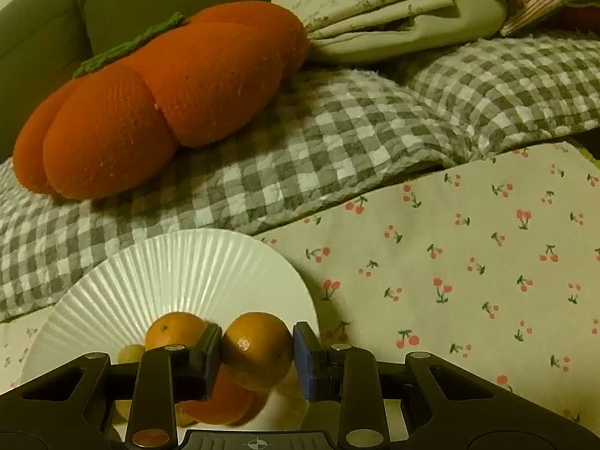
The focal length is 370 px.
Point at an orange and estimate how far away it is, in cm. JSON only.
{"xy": [256, 357], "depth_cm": 12.2}
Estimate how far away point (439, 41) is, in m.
0.338
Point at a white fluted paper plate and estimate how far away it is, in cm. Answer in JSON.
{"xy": [218, 275], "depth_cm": 24.3}
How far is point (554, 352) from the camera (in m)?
0.143
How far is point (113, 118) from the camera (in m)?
0.262
